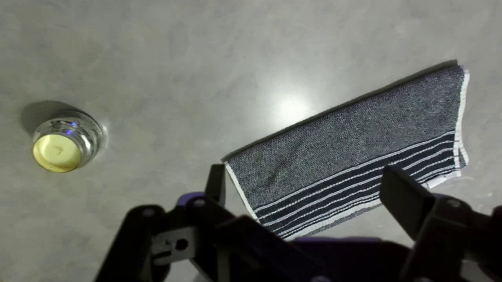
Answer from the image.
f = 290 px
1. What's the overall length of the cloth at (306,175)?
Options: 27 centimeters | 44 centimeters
44 centimeters
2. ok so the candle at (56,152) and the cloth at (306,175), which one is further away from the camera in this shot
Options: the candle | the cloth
the cloth
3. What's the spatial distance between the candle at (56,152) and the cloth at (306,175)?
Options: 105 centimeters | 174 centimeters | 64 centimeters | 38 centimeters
38 centimeters
